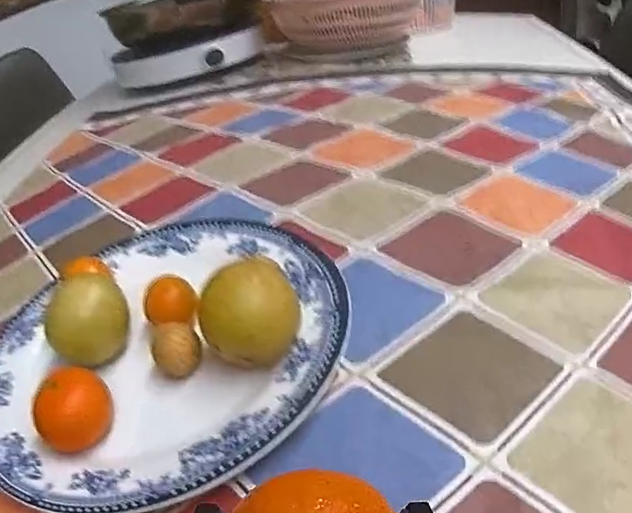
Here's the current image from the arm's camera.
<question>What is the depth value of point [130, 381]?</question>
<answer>~10.3 in</answer>
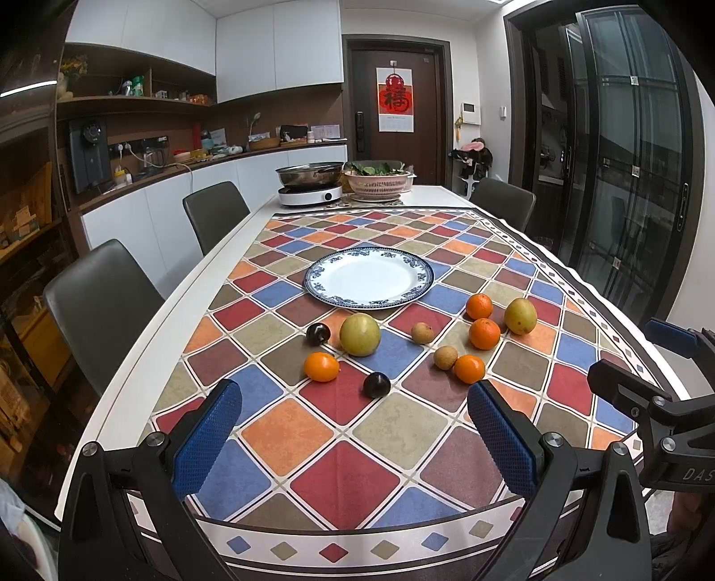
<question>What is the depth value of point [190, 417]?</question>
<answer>~3.0 in</answer>
